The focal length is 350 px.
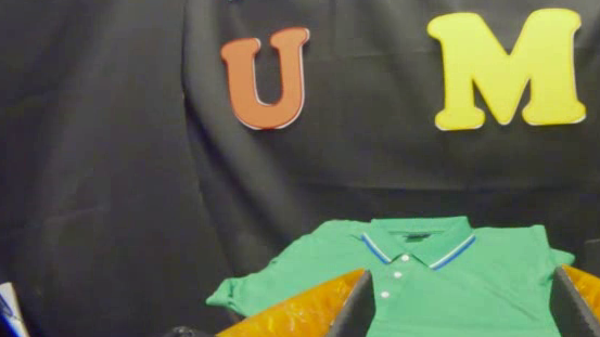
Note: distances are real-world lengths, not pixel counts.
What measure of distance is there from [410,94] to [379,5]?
0.903 ft

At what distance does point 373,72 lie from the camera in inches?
33.45

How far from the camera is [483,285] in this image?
0.336m

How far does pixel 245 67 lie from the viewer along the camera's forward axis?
3.444ft

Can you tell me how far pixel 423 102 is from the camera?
2.649 feet

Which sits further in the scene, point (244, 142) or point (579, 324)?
point (244, 142)

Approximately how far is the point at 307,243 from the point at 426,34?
607 mm

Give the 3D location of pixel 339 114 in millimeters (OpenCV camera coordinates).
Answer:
(104, -167, 941)

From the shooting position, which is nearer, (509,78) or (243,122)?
(509,78)

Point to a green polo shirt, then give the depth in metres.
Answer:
(447, 286), 0.353 metres

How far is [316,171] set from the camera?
1046mm

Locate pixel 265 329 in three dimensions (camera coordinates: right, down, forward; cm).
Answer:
(-1.9, 6.3, 11.1)

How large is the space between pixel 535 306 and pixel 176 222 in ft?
3.538

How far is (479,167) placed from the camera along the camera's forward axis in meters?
0.804

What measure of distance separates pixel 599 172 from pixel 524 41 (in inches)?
17.65

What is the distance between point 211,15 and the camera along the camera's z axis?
1.071 m

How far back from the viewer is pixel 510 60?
65.7 centimetres

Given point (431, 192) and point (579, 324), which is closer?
point (579, 324)
